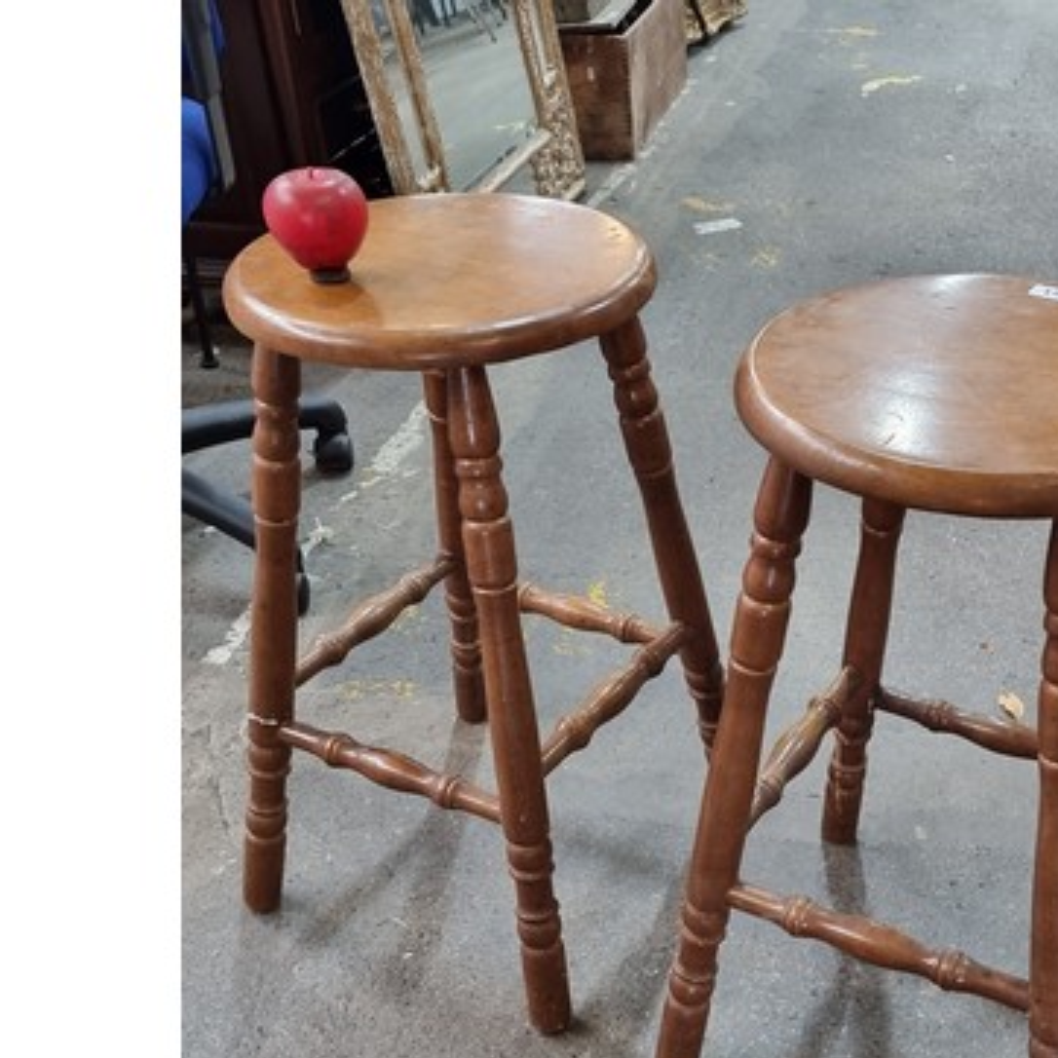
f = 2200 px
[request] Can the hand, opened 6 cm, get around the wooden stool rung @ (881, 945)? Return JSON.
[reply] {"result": true}
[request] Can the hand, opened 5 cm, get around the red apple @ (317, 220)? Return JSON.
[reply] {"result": false}
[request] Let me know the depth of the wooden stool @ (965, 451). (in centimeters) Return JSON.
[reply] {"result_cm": 139.6}
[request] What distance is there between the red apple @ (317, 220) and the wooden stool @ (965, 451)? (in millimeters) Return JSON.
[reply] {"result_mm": 512}
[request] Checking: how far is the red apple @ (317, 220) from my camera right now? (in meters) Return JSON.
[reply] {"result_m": 1.571}
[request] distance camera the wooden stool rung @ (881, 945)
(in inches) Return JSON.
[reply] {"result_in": 63.7}
